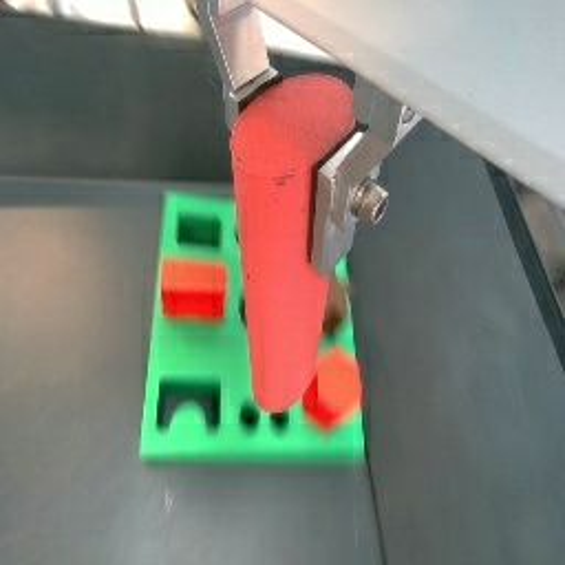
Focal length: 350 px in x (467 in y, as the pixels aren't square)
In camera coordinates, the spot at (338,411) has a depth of 0.324 m.
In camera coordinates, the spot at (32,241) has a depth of 0.412 m.
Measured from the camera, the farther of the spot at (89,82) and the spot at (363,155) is the spot at (89,82).
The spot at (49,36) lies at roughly 0.356 m from the camera.
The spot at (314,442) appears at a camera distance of 0.359 m.
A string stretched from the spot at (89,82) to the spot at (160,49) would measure 0.086 m.
